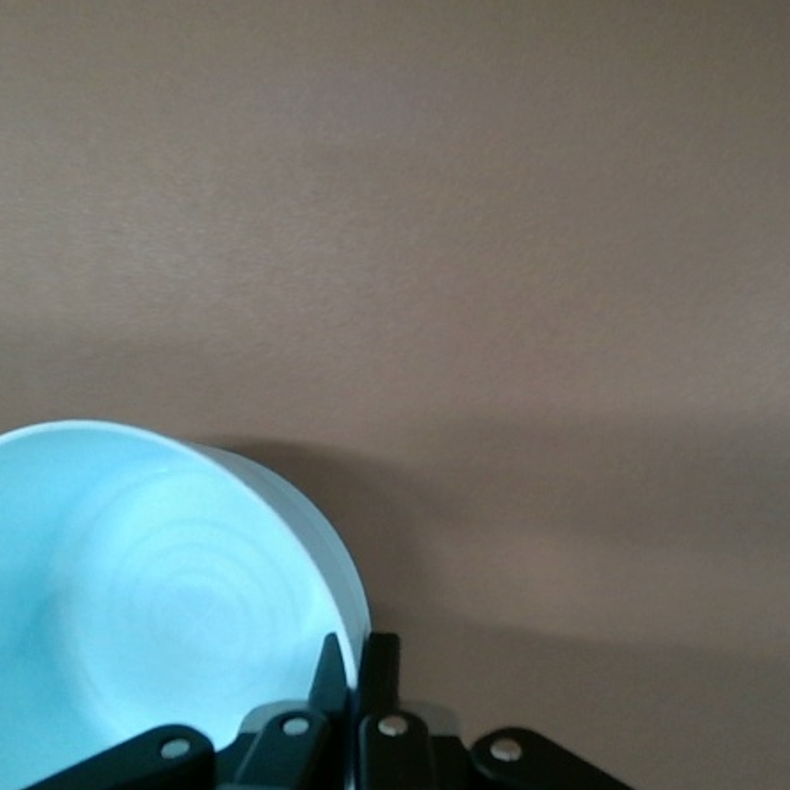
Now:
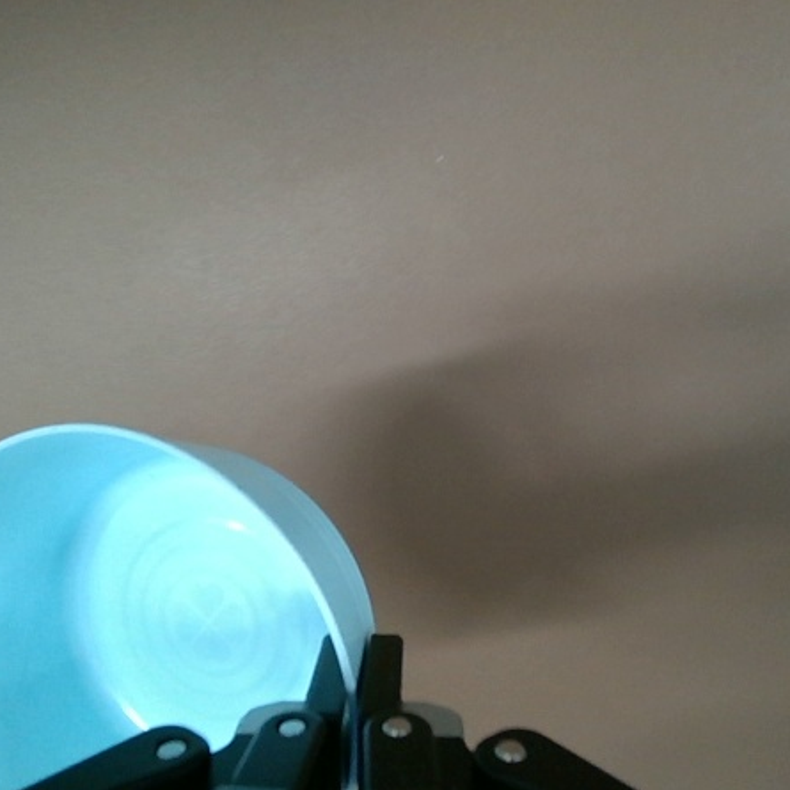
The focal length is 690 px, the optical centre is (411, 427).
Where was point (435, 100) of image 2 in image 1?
out of view
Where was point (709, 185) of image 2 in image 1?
[88, 322]
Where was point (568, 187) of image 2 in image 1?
out of view
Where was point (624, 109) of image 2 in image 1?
[17, 181]
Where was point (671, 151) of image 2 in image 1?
[57, 260]
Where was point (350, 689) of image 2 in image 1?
on the gripper
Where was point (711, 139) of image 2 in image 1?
[106, 264]
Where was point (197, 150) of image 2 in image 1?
out of view
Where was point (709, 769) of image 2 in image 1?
out of view
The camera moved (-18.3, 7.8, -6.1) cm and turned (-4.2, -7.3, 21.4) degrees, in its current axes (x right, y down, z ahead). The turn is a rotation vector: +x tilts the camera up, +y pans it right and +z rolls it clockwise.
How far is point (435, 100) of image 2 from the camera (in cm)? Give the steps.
Same point in image 1: out of view, so can't triangulate
Estimated depth ≈ 26.7 cm
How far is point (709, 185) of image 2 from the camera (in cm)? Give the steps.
Same point in image 1: (88, 322)
Lens distortion: small
Corrected for the turn = (88, 322) rotated by (4.2, 7.3, -21.4) degrees = (162, 382)
Disparity in x = 162 - 709 = -547 px
Pixels from centre = 162 - 411 = -249 px
Depth = (focal length · move right - pixels from centre · move ahead) / disparity = (690 · (-18.3) - (-249) · (-6.1)) / (-547) = (-12627 - 1518.9) / (-547) = -14145.9 / (-547) = 25.9 cm
